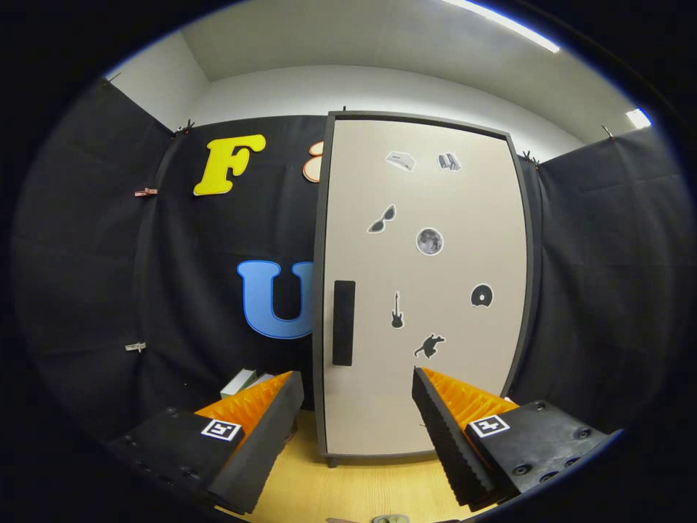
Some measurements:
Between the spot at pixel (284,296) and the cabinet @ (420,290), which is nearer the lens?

The cabinet @ (420,290)

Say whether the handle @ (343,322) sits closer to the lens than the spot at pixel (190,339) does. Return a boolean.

True

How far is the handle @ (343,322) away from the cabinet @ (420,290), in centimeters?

13.0cm

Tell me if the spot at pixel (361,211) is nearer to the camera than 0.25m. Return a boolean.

False

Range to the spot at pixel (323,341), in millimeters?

355mm

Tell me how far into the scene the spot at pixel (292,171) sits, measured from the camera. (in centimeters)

76.4cm

